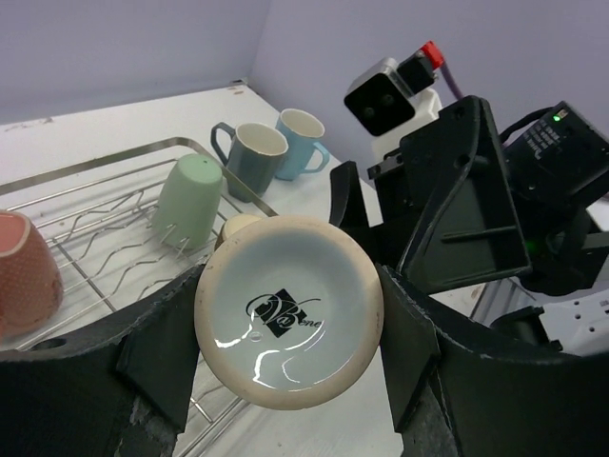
<question>Which of the spot at (306, 119) or the spot at (470, 157) is the shorter distance from the camera?</question>
<answer>spot at (470, 157)</answer>
<question>For this photo, is the spot at (110, 277) or the spot at (541, 188) closer to the camera?</question>
<answer>spot at (541, 188)</answer>
<question>How far is the spot at (407, 213) from me, looking through this camera (centimeters)?</question>
<answer>25.1</answer>
<question>What's the depth of the spot at (126, 357) in this frame (centimeters)?</question>
<answer>7.7</answer>
<question>Range to the spot at (458, 305) (centimeters)?</question>
<answer>65.6</answer>
